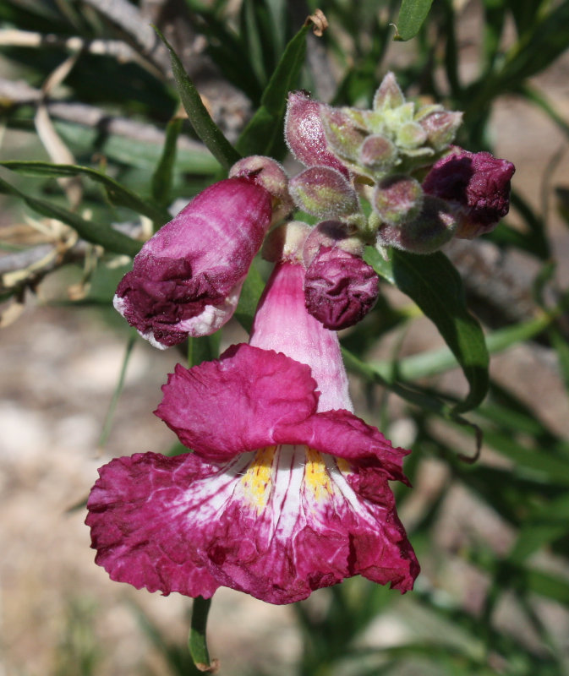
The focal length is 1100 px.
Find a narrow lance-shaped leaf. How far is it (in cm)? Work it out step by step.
Position in the image: (443, 312)
Edges: (401, 251), (487, 389)
Size in the image = √((487 - 401)² + (389 - 251)²) = 163 px
Physical size ≈ 1.7 cm
Distance = focal length × physical size / size in the image = 1100 × 1.7 / 163 = 11.5 cm
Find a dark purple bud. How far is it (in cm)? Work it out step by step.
Position in the image: (196, 264)
Edges: (140, 334), (259, 187)
Size in the image = √((259 - 140)² + (334 - 187)²) = 189 px
Physical size ≈ 1.8 cm
Distance = focal length × physical size / size in the image = 1100 × 1.8 / 189 = 10.5 cm
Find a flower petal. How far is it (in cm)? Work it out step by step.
Position in the image: (236, 400)
Edges: (158, 416), (314, 382)
Size in the image = √((314 - 158)² + (416 - 382)²) = 160 px
Physical size ≈ 1.5 cm
Distance = focal length × physical size / size in the image = 1100 × 1.5 / 160 = 10.3 cm
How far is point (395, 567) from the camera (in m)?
0.107
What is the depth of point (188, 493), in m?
0.110
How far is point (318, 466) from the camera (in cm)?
11.3
